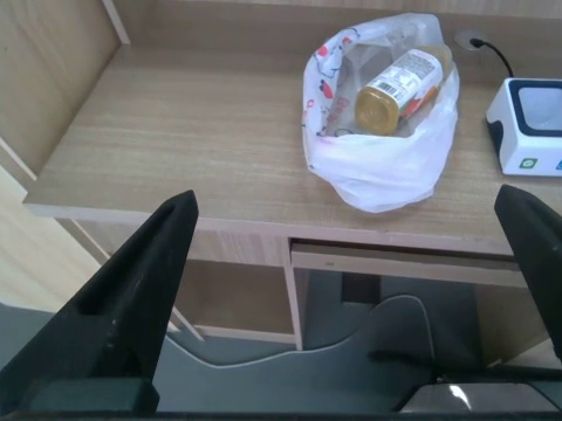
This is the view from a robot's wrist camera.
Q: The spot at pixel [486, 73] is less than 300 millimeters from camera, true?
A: No.
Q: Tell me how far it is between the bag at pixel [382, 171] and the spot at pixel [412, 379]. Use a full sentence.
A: The distance from the bag at pixel [382, 171] to the spot at pixel [412, 379] is 799 millimeters.
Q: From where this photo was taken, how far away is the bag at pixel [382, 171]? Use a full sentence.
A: The depth of the bag at pixel [382, 171] is 409 millimeters.
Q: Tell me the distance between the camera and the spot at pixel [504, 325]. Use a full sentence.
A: The spot at pixel [504, 325] has a depth from the camera of 913 millimeters.
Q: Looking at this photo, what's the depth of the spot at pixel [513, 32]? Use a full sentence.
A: The range from the camera to the spot at pixel [513, 32] is 656 millimeters.
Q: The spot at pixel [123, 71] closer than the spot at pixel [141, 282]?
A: No.
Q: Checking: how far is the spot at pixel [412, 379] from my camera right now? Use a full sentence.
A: In this image, the depth of the spot at pixel [412, 379] is roughly 993 millimeters.
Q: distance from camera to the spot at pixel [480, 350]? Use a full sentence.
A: The spot at pixel [480, 350] sits 1020 millimeters from the camera.
